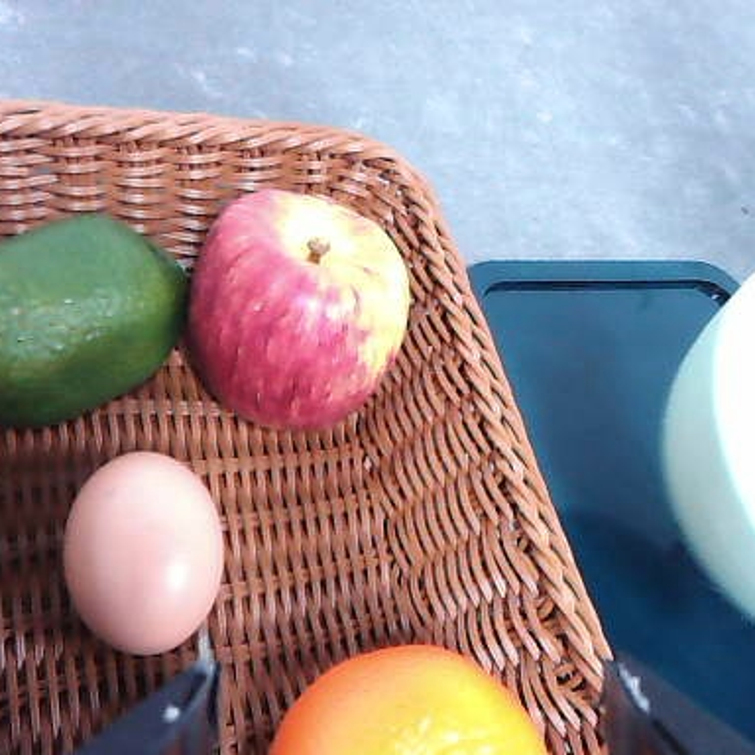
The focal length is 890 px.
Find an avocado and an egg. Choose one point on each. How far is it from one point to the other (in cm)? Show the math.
Avocado: at (61, 315), depth ≈ 25.7 cm
Egg: at (144, 545), depth ≈ 24.5 cm
Gap in the image plane ≈ 7.0 cm
Depth gap = 25.7 - 24.5 = 1.2 cm
Straight-line distance = sqrt(gap in the image plane^2 + depth gap^2) = sqrt(7.0^2 + 1.2^2) = 7.1 cm
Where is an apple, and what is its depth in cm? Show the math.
Location: (297, 323)
Opposite edges: (242, 413), (345, 207)
Size in pixels = sqrt((345 - 242)^2 + (413 - 207)^2) = 230 px
Actual size ≈ 7.6 cm
Depth = focal length * actual size / size in pixels = 890 * 7.6 / 230 = 29.4 cm
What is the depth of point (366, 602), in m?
0.304
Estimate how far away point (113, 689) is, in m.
0.261
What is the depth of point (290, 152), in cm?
32.0
